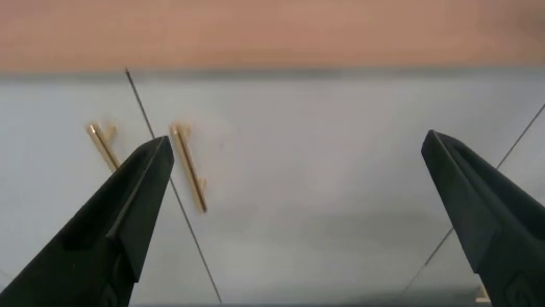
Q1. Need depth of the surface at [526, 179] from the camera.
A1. Approximately 17.5 inches.

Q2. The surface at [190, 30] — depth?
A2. 11.0 inches, roughly.

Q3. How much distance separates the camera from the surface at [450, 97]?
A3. Around 12.9 inches.

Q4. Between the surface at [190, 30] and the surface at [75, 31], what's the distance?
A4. They're about 3.8 inches apart.

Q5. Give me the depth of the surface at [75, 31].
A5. Approximately 11.0 inches.

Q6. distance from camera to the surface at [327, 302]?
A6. It's 36.6 inches away.

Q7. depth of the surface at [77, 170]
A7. The camera is 16.8 inches from the surface at [77, 170].

